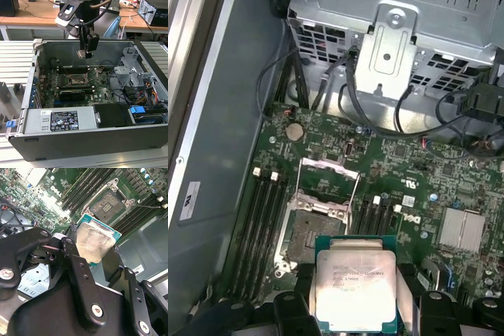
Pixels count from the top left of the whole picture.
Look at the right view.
What would you say the width of the silver heatsink at <462, 228> is? Don't use digits.

two inches

